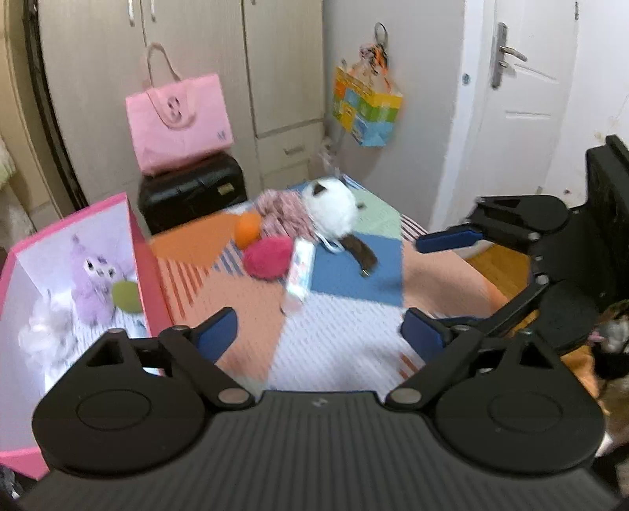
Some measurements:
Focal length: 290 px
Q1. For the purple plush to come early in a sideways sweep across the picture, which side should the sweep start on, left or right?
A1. left

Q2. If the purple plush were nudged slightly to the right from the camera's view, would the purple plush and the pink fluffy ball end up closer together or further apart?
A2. closer together

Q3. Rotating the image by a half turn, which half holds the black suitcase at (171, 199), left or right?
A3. right

